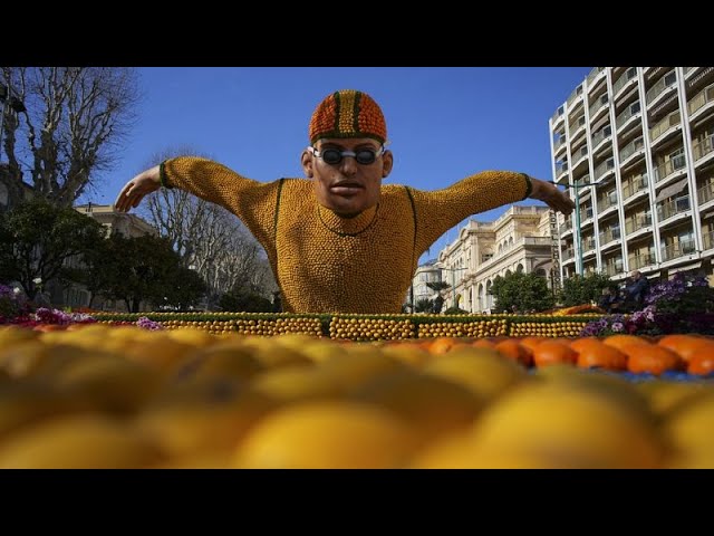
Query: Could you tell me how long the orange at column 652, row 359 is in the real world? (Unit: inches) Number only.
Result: 3.0
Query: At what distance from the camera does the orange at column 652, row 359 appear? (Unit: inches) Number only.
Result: 33.1
